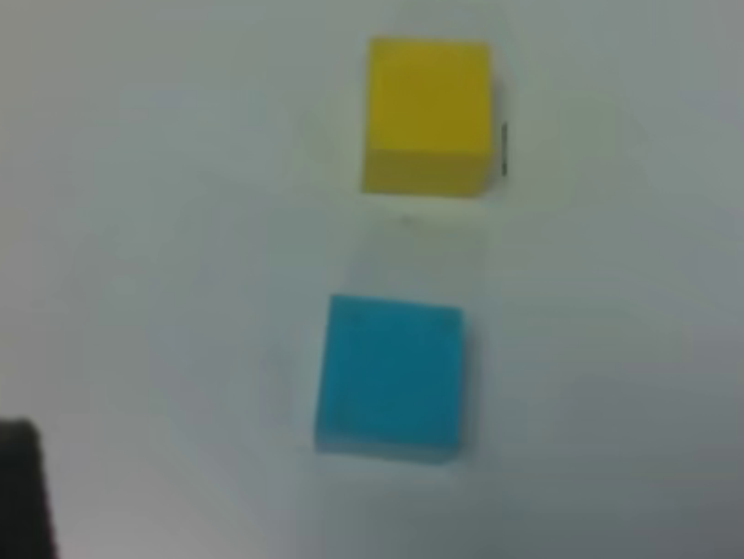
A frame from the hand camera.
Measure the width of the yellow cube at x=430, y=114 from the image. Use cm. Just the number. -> 4.0
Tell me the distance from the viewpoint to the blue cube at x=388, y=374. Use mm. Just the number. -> 305
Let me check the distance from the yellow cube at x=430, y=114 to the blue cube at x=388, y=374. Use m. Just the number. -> 0.080
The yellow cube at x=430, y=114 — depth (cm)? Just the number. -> 33.5
